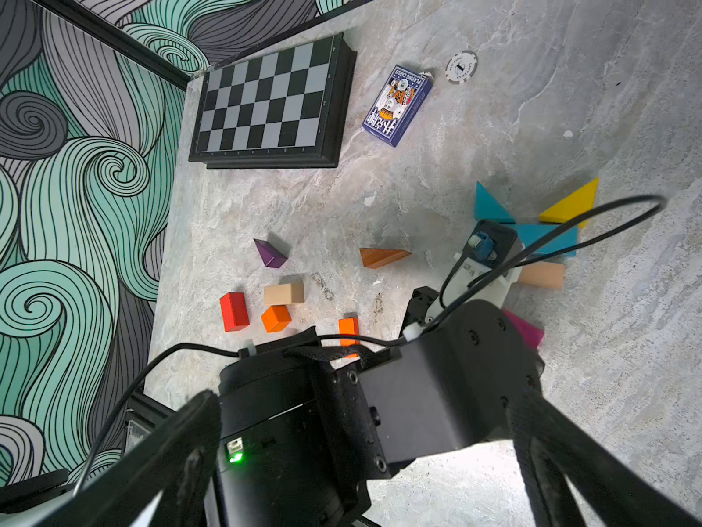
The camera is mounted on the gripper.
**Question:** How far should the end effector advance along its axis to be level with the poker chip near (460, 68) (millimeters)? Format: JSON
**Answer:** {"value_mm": 388}

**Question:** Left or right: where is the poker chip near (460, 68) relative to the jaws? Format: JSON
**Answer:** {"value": "right"}

